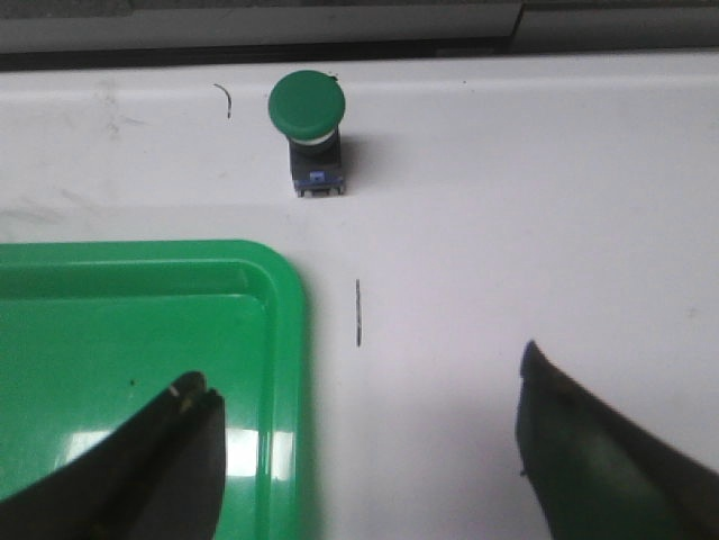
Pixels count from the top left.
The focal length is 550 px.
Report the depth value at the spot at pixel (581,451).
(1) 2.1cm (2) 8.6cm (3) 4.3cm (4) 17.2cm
2

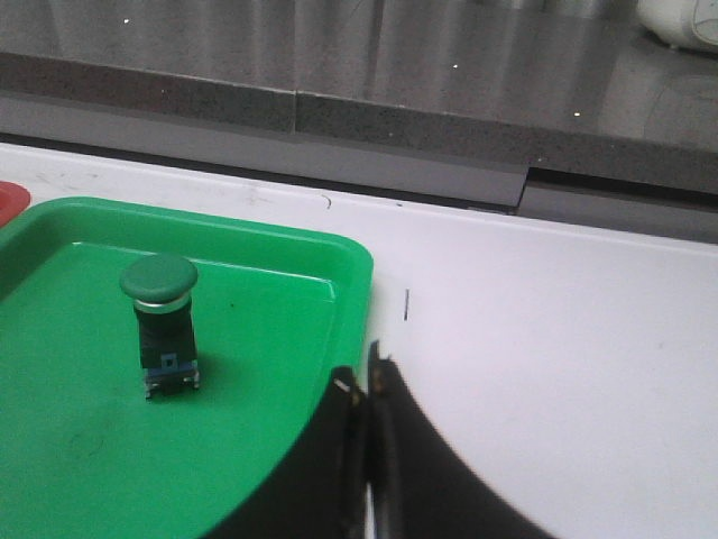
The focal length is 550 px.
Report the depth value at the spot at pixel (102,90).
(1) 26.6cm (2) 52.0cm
2

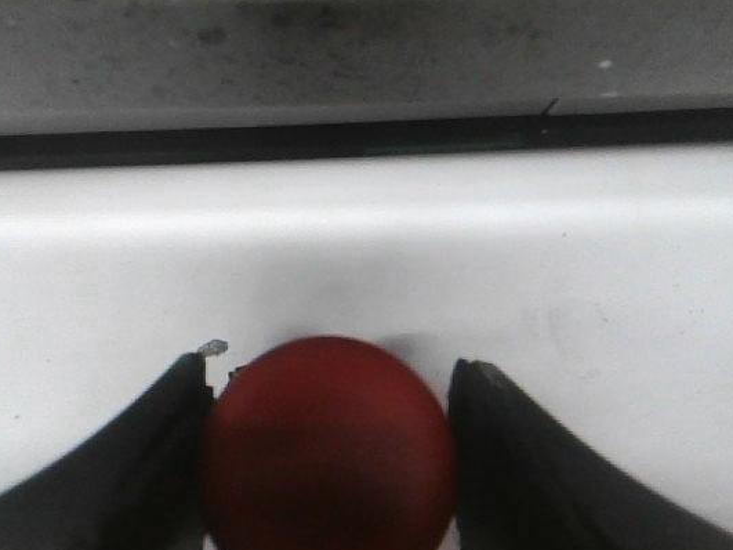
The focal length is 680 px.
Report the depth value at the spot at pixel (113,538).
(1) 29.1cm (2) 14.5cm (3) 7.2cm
3

